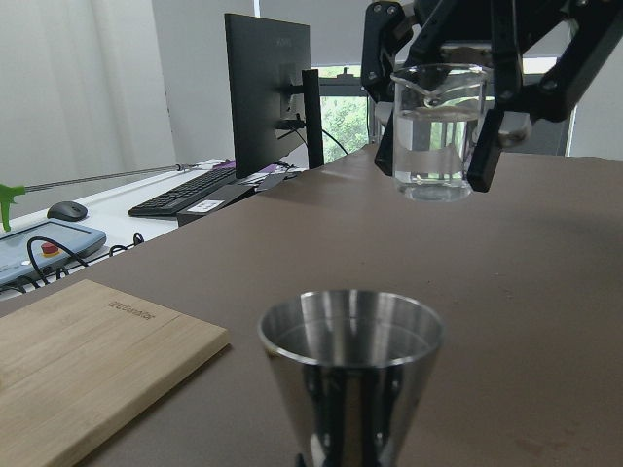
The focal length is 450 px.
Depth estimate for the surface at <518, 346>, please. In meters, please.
0.430 m, roughly.
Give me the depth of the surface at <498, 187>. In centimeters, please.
It's 91.4 cm away.
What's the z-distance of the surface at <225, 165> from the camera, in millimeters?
Somewhere near 1593 mm.
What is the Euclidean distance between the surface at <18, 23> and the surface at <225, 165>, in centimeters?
About 156.0 cm.
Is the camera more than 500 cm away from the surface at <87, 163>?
nope
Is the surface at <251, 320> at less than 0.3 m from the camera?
nope
